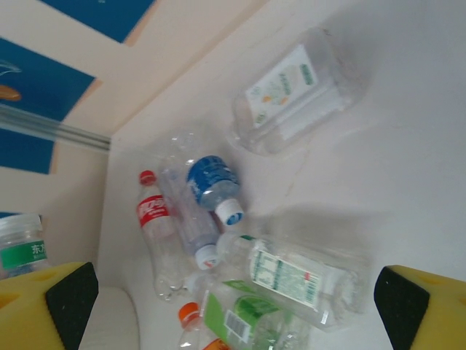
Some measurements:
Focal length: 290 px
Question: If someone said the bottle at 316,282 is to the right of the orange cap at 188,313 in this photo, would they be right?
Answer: Yes

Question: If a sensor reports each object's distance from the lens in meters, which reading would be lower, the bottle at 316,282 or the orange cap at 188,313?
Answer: The bottle

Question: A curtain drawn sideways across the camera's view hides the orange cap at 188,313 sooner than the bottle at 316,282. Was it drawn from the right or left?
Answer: Left

